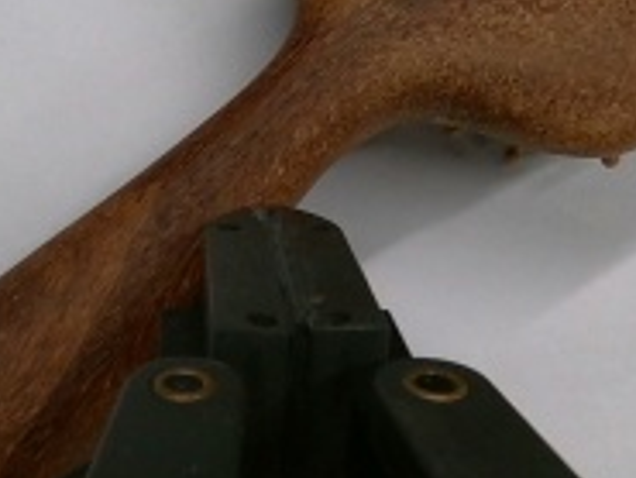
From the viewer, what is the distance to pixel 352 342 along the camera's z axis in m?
0.07

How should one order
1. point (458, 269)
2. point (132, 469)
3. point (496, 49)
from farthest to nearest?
point (458, 269) > point (496, 49) > point (132, 469)

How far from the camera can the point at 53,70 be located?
0.13 m

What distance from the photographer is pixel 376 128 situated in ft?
0.37

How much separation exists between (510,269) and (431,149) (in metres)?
0.03

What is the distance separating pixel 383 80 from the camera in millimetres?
109

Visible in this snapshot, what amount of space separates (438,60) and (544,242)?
0.05 meters

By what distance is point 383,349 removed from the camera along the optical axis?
3.04 inches

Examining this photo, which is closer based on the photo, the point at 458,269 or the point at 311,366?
the point at 311,366

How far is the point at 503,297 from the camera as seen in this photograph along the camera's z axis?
0.14 meters

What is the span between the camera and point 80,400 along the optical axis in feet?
0.28

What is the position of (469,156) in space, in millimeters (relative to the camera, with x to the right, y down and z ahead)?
(28, -15, 146)

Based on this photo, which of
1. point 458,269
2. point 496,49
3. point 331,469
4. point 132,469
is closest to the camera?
point 132,469

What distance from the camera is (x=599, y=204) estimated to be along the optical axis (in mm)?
148

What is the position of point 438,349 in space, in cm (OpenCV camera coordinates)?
(2.0, 1.9, 12.9)

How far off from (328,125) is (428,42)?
0.062 feet

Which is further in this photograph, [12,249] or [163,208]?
[12,249]

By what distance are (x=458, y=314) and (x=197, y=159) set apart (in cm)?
5.9

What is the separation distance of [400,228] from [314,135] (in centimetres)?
3.6

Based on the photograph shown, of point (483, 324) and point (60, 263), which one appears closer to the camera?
point (60, 263)

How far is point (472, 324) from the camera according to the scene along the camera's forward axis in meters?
0.13

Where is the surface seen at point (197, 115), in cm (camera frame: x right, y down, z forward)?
(-2.2, -2.3, 13.7)

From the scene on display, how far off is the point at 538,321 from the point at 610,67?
4.4 centimetres
